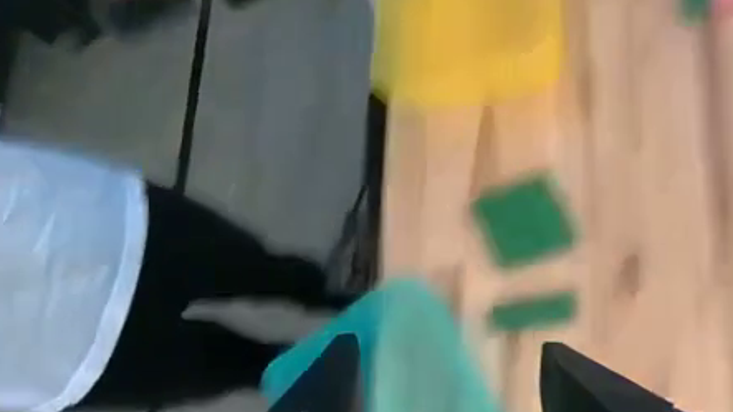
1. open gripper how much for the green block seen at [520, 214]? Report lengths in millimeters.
77 mm
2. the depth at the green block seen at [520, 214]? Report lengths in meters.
0.499 m
